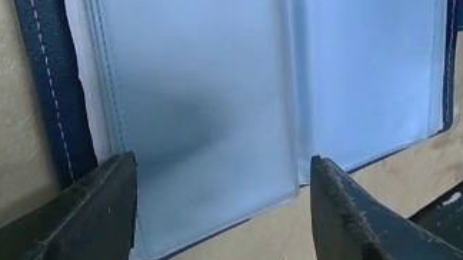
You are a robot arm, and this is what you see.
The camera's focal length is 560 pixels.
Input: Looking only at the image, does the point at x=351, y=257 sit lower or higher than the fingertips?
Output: The point at x=351, y=257 is lower in the image.
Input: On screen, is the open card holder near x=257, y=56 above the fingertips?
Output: Yes.
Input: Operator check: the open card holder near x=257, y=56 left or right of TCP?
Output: Right, I think.
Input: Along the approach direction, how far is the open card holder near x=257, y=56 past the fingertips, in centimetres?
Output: The open card holder near x=257, y=56: 3.5 centimetres.
